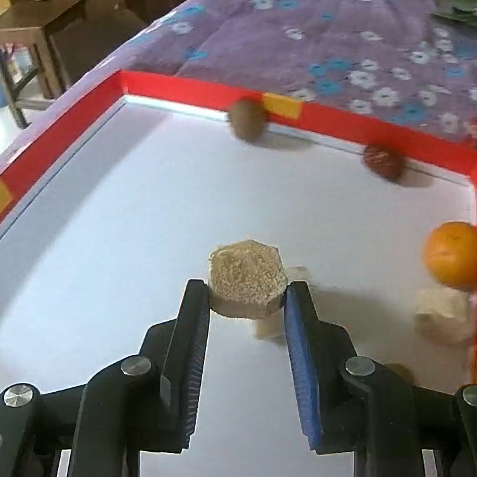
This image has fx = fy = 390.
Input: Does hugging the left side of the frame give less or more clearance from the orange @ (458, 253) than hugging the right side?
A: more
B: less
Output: A
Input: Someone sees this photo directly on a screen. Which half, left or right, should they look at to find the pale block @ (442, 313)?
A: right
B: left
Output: A
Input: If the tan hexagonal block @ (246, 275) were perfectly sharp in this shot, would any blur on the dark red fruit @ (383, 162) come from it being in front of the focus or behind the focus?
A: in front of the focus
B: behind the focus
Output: B
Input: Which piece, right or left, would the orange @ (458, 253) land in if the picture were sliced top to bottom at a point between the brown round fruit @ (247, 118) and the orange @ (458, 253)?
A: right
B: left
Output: A
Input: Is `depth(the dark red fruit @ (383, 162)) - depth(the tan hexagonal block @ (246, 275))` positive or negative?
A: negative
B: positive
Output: B
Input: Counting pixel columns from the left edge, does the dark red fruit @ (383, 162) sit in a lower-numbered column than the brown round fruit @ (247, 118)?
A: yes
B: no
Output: B
